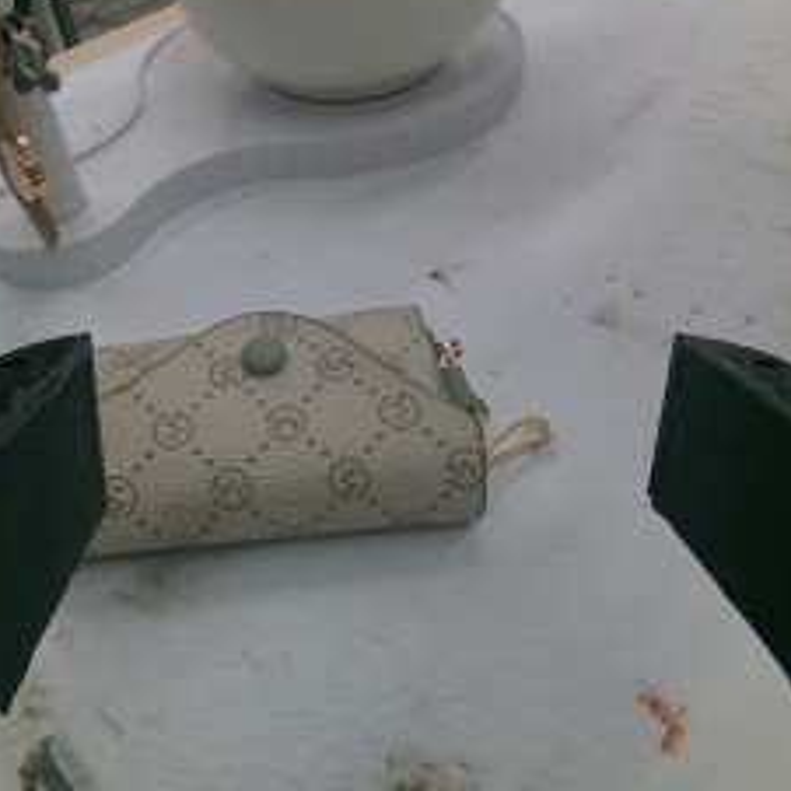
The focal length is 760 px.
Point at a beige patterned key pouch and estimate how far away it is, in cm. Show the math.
Pixel: (292, 425)
Edge pixels: (271, 311), (291, 535)
Size in the image = sqrt((291 - 271)**2 + (535 - 311)**2) = 225 px
Real size ~ 5.2 cm
Distance from the camera = focal length * real size / size in the image = 760 * 5.2 / 225 = 17.6 cm
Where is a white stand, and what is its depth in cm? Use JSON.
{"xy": [222, 134], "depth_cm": 29.0}
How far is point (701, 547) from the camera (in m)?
0.095
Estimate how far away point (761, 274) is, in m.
0.224
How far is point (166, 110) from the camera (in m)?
0.313
